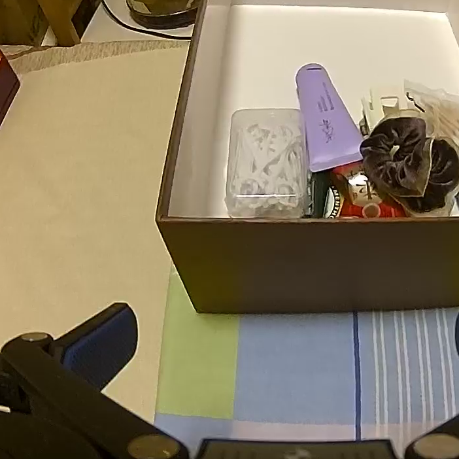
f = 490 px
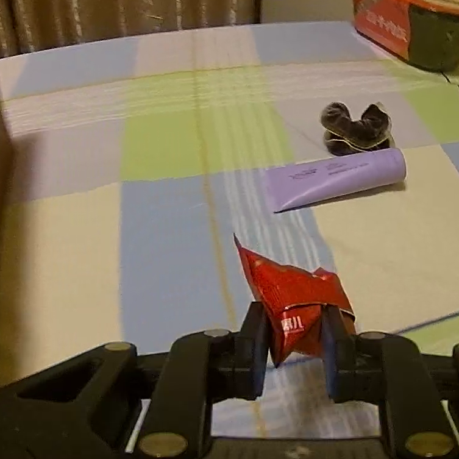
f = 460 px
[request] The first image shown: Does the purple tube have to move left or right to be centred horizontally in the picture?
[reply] left
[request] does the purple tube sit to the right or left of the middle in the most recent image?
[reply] right
